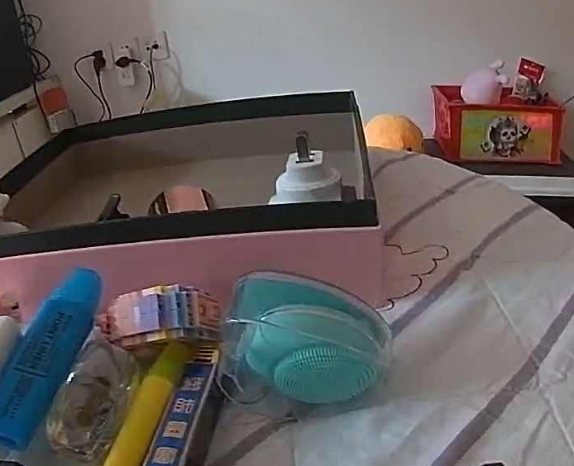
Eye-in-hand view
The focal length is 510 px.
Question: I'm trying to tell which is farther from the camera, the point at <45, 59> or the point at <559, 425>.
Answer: The point at <45, 59>.

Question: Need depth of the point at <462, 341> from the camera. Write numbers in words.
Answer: Twenty-two centimetres.

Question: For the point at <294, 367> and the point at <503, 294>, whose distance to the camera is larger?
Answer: The point at <503, 294>.

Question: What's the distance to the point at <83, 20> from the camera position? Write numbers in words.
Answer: One hundred thirty-four centimetres.

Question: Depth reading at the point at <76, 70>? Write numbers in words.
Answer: One hundred thirty-nine centimetres.

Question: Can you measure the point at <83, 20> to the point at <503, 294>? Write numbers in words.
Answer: One hundred forty-six centimetres.

